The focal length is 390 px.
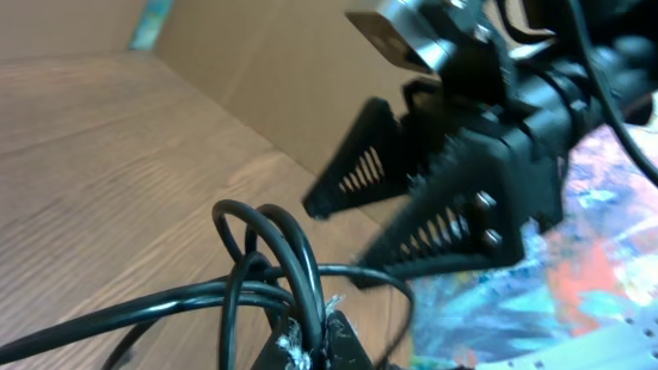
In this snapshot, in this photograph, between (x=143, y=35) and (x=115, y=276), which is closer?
(x=115, y=276)

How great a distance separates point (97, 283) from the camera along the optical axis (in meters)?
0.416

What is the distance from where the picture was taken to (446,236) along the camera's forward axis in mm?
174

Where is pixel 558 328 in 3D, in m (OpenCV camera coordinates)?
(0.558, 0.351, 0.945)

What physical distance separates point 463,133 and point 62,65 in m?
0.744

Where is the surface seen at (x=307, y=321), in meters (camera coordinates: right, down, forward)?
(-0.005, 0.029, 0.081)

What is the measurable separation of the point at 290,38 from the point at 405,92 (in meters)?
0.652

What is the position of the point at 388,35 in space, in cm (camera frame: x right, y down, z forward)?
(2.6, -6.5, 16.9)

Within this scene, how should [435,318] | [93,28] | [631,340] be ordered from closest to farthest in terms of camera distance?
[631,340]
[93,28]
[435,318]

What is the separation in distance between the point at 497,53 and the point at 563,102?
49 mm

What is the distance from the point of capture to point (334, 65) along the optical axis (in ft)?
2.700

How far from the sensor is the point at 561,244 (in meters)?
0.872

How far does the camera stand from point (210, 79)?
2.946 ft

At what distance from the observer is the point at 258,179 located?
2.521 feet

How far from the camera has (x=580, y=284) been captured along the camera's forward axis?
2.926ft

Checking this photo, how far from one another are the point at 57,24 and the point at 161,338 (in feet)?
1.826

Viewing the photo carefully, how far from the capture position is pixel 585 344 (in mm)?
348

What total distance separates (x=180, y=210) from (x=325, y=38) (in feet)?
1.524

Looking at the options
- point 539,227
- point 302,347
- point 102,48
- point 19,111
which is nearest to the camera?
point 302,347

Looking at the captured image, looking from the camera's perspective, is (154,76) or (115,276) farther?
(154,76)

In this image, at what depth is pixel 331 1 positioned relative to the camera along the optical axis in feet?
2.555

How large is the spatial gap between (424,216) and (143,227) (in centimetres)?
45.3

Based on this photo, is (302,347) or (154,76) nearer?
(302,347)
